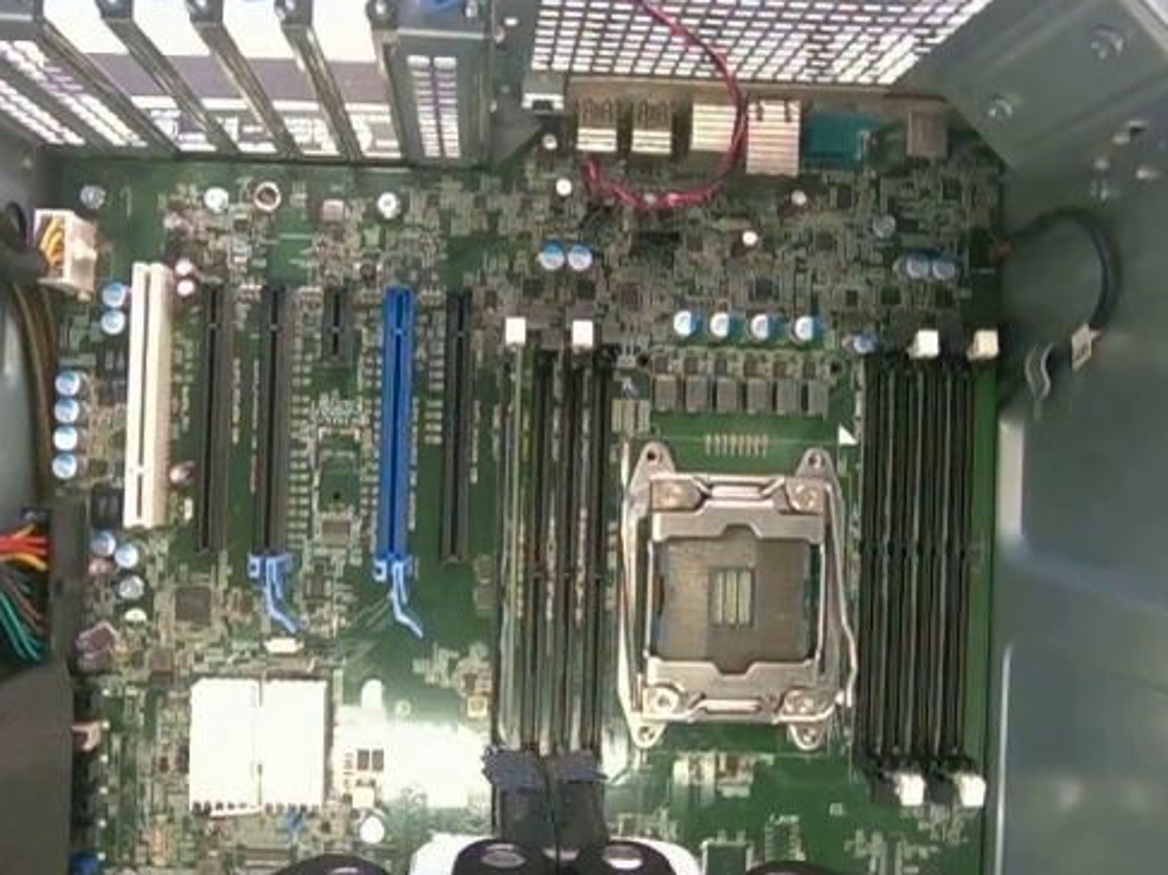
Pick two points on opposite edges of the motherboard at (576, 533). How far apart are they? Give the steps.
Physical span ≈ 30.7 cm
Edges: (91, 545), (988, 523)
Span in pixels = √((988 - 91)² + (545 - 523)²) = 897 px
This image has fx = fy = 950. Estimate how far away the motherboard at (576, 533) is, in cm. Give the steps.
Distance from the camera = focal length · physical span / span in pixels = 950 · 30.7 / 897 = 32.5 cm
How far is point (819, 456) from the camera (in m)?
0.328
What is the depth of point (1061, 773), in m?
0.291
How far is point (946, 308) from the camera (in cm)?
33.0
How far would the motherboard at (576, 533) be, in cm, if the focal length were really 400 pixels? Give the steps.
Distance from the camera = focal length · physical span / span in pixels = 400 · 30.7 / 897 = 13.7 cm
